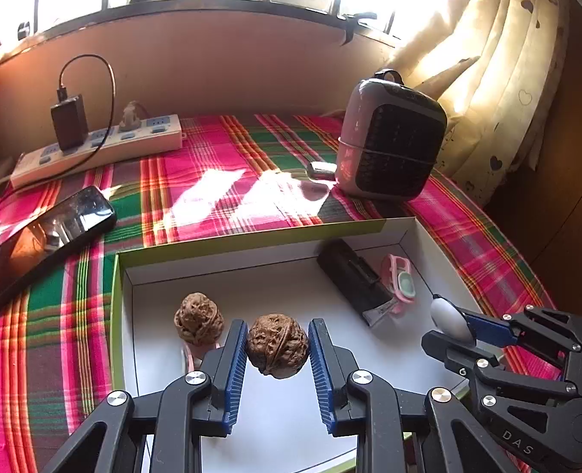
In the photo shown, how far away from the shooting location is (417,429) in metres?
0.059

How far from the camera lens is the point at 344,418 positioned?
6.1 cm

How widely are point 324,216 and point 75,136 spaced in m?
0.323

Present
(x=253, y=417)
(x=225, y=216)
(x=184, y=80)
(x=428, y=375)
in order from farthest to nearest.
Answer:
(x=184, y=80), (x=225, y=216), (x=428, y=375), (x=253, y=417)

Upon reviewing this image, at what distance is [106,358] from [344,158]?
0.267 meters

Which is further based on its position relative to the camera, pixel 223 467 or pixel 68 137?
pixel 68 137

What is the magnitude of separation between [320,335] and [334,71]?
516 mm

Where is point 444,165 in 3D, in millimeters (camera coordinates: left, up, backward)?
(-427, 205, -633)

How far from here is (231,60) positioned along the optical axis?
1.244ft

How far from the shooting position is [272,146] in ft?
1.146

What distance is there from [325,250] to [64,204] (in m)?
0.250

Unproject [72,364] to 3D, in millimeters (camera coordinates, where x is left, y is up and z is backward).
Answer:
(138, -78, -109)

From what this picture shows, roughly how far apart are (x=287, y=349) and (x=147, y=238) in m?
0.155

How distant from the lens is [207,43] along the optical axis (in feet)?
1.118

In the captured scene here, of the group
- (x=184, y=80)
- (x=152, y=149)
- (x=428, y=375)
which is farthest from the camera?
(x=184, y=80)

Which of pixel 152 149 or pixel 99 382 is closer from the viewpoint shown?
pixel 99 382

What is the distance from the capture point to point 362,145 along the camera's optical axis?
23.9 centimetres

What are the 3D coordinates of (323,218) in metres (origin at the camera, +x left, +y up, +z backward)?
(-0.031, 0.018, -0.253)

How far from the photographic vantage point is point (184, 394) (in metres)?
0.063

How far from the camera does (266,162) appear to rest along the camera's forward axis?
0.314 metres

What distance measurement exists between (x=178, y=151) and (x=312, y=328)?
0.285 m

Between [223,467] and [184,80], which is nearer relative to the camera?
[223,467]

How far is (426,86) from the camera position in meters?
0.416
